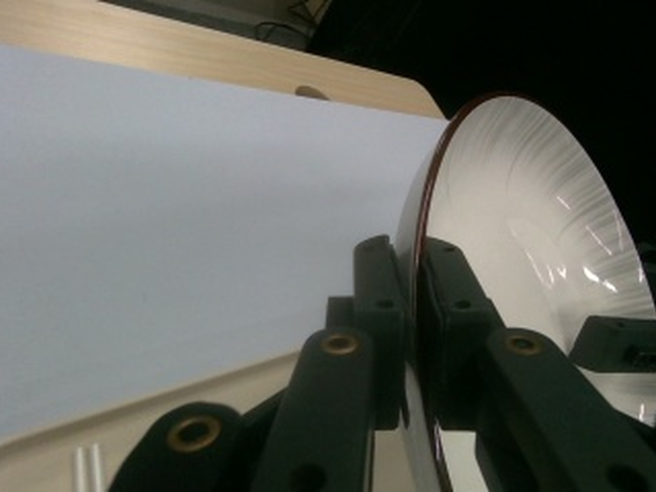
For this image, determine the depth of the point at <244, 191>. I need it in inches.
12.9 inches
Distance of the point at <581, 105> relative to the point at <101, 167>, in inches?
43.9 inches
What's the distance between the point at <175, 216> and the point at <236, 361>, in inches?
3.9 inches
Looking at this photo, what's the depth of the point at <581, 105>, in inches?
40.9 inches
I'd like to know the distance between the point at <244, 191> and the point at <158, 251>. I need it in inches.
3.3 inches
